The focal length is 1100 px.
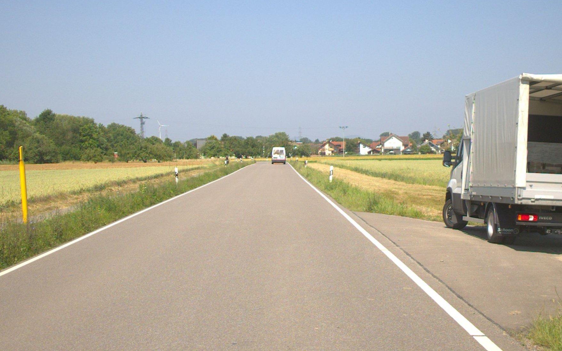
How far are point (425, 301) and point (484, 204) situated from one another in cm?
1125

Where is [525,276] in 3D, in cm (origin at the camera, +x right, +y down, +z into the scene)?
(312, 128, 1404)

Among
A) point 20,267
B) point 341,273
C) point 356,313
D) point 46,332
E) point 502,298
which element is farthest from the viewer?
point 20,267

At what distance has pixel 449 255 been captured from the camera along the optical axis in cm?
1644

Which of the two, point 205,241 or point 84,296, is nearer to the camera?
point 84,296

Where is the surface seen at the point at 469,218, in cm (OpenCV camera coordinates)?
(394, 90, 2293)

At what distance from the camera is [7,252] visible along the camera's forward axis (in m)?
16.0

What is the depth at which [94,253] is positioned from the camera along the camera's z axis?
1735 centimetres

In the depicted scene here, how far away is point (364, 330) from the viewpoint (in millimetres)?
9404

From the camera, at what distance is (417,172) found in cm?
7407

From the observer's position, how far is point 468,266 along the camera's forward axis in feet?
48.6

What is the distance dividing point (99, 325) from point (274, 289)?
2759 millimetres

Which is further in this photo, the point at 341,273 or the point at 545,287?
the point at 341,273

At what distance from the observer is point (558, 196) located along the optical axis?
17.7 metres

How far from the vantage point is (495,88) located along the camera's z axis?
2025cm

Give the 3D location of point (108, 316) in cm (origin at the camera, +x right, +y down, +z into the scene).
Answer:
(-163, 132, 1034)

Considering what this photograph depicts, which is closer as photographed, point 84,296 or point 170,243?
point 84,296

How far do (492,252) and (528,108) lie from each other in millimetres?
2370

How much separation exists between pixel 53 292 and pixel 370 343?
4871 mm

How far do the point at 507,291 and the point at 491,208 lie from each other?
381 inches

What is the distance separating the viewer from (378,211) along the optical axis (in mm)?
27933

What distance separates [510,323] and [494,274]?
13.3 ft

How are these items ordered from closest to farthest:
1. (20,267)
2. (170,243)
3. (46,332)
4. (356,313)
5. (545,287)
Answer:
(46,332) → (356,313) → (545,287) → (20,267) → (170,243)
